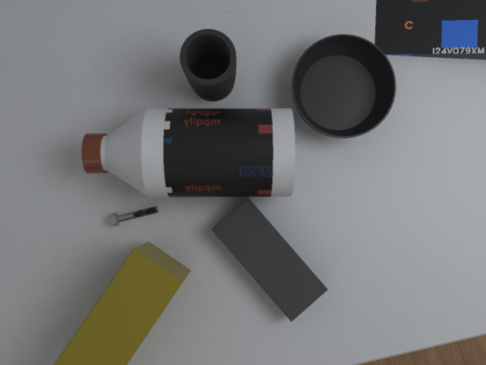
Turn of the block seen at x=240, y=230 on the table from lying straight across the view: 49°
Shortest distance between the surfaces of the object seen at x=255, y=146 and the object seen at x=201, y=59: 1.1 centimetres
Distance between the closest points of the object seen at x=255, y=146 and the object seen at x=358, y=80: 0.6 centimetres
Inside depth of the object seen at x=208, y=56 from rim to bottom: 6.3 centimetres
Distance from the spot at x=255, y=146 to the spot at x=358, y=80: 12.1 centimetres
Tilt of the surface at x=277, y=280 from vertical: 90°
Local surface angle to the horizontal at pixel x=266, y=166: 23°
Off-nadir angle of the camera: 2°
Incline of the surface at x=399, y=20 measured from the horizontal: 12°
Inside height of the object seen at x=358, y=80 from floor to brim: 2.3 centimetres
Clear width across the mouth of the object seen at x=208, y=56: 3.1 centimetres
